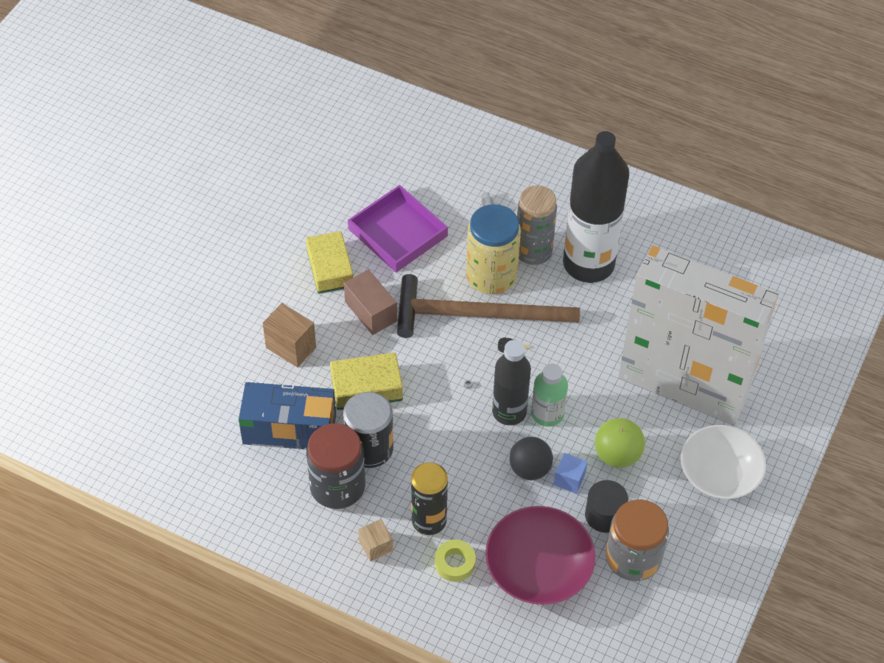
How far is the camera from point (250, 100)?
302.5 centimetres

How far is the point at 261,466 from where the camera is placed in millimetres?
2595

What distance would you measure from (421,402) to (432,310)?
0.548 ft

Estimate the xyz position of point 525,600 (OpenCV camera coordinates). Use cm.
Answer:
(12.0, 38.8, 243.1)

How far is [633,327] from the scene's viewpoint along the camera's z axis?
101.21 inches

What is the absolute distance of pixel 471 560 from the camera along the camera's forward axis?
2.486m

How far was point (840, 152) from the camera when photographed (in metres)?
4.025

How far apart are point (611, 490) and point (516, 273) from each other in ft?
1.463

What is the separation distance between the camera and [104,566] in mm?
2589

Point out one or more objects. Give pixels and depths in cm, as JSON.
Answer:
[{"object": "block", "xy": [570, 473], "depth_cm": 255.0}, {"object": "hammer", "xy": [471, 309], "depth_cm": 274.0}]

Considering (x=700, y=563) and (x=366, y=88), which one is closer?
(x=700, y=563)

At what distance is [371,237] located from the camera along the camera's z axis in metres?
2.847

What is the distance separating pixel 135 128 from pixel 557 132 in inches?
53.17

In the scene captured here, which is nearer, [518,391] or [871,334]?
[518,391]

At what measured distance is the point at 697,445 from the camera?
8.543 ft

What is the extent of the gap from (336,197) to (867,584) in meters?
1.356

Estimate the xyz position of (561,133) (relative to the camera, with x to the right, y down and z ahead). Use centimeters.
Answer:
(28.7, -47.5, 405.0)

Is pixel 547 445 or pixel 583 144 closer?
pixel 547 445
